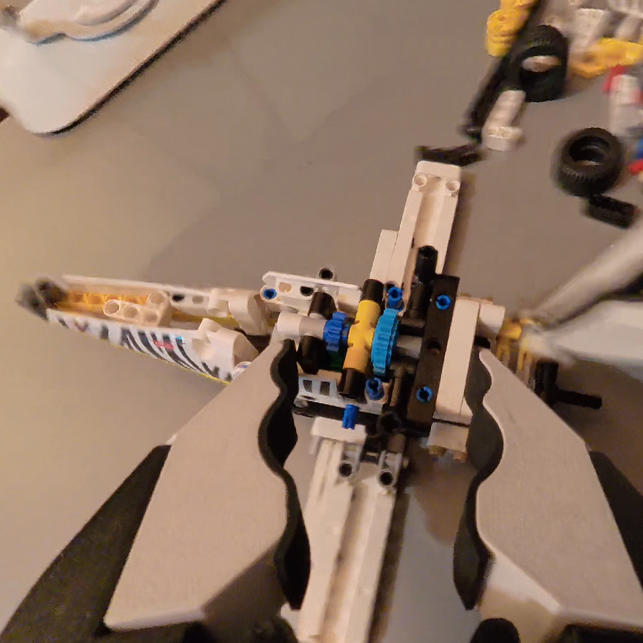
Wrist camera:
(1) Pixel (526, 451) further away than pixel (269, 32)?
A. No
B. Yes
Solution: A.
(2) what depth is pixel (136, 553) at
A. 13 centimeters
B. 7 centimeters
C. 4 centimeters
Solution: B.
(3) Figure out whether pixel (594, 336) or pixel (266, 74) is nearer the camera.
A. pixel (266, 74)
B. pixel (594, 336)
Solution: B.
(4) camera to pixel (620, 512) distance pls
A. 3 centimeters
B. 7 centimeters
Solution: B.
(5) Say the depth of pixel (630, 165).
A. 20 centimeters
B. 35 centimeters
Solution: A.
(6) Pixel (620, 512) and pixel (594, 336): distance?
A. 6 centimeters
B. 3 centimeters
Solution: A.
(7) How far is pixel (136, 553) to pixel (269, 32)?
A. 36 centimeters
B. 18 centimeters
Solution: A.
